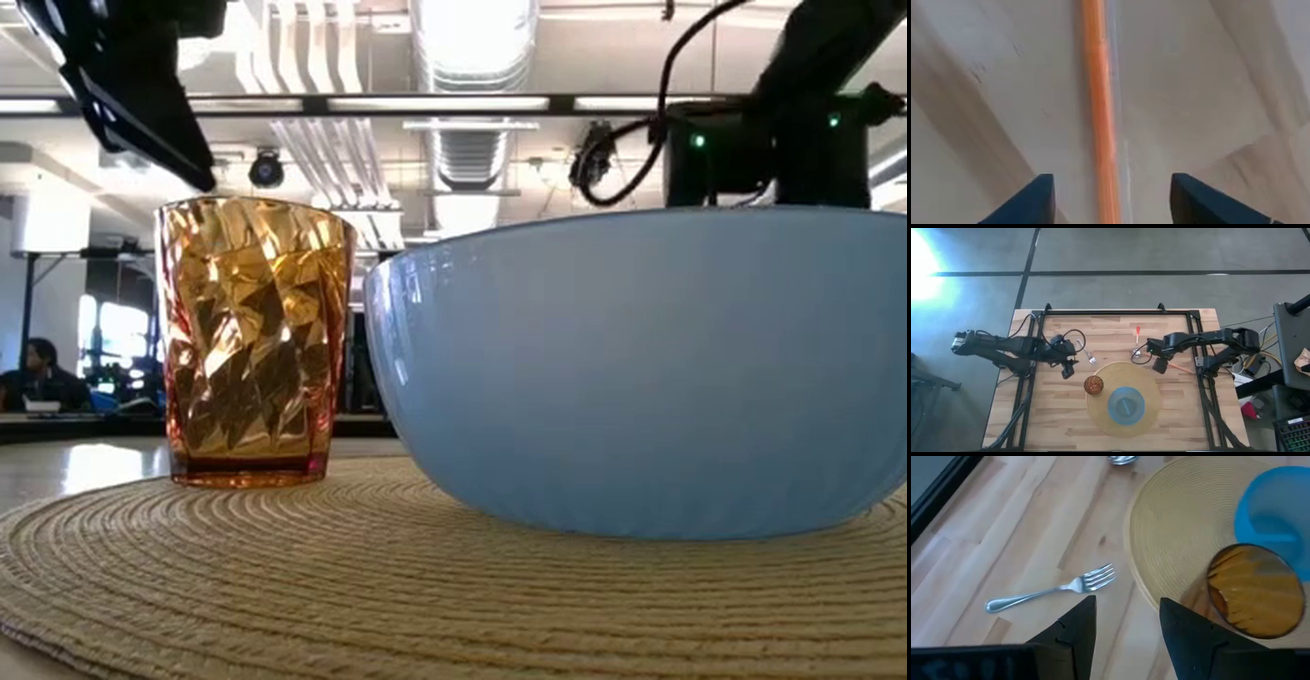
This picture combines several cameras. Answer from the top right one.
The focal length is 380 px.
What is the projected distance from the fingertips to the thin orange utensil near (1098, 121) along the approach direction?
1.2 inches
What left-right and up-down translation of the end effector aligns it with the thin orange utensil near (1098, 121), leaving depth alone?
Left 0.2 inches / up 0.5 inches
